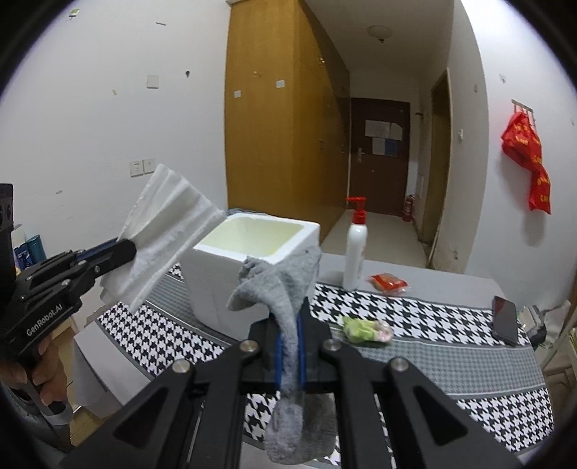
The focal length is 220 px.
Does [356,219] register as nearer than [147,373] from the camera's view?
No

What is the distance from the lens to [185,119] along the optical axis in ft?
3.815

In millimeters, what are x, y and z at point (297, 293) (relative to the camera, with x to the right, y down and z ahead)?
(4, 23, 105)

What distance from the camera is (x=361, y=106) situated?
3120 mm

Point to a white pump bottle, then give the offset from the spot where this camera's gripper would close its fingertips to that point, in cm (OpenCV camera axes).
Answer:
[355, 248], offset (13.1, -3.0, 29.6)

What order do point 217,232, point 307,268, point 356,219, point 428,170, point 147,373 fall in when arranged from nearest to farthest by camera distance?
point 307,268 → point 147,373 → point 217,232 → point 356,219 → point 428,170

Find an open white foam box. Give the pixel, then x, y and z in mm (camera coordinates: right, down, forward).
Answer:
[219, 283], at (-95, 52, 291)

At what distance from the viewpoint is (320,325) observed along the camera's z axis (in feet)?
0.302

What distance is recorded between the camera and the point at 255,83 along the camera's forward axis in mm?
1285

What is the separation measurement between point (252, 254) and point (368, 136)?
3714mm

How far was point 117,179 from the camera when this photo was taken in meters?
0.856

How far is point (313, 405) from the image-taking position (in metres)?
0.093

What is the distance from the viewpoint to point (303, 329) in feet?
0.291

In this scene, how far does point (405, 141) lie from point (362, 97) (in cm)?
105.2

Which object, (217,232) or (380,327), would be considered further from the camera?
(217,232)

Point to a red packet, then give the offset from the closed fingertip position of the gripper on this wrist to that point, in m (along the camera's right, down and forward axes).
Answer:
(388,281), offset (0.218, 0.044, 0.322)

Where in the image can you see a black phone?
[505, 319]

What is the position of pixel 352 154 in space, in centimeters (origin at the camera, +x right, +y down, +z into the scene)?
(111.3, -160.2, 354.2)

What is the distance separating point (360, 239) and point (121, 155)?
1199mm

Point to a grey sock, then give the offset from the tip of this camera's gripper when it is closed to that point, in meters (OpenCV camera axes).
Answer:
[281,284], offset (-0.005, -0.018, -0.024)

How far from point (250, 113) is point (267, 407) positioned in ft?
5.519

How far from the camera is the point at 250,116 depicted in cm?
140.8

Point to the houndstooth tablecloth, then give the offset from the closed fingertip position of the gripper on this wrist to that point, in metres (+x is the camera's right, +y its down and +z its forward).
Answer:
(432,346), offset (0.251, 0.140, 0.168)
